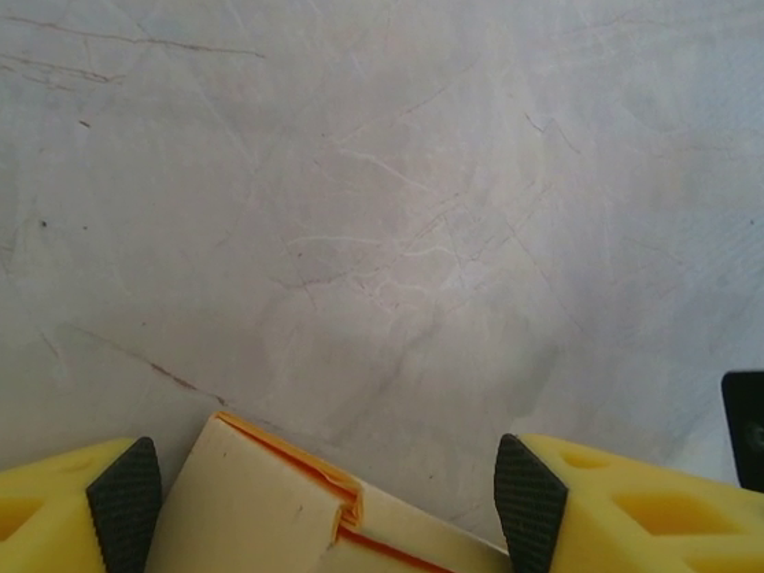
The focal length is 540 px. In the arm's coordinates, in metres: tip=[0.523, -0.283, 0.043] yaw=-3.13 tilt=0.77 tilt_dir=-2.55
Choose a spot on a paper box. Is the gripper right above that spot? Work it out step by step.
Paper box: at (254, 511)
Going straight down, the gripper lands at: (325, 463)
Gap right in the picture ~ -0.016 m
Gap up in the picture ~ -0.002 m
Picture right, in the arm's axes = (cos(yaw), sin(yaw)) = (cos(-3.13), sin(-3.13)) = (-1.000, -0.012)
Picture up, in the arm's axes = (-sin(yaw), cos(yaw)) = (0.012, -1.000)
Move = gap right * picture right + gap up * picture up = -0.016 * (-1.000, -0.012) + (-0.002) * (0.012, -1.000) = (0.016, 0.002) m
Target = tip + move = (0.523, -0.283) + (0.016, 0.002) = (0.539, -0.281) m
Length of the move = sqrt(0.016**2 + 0.002**2) = 0.016 m
Lined up (within 0.02 m)? 0.016 < 0.02, so yes
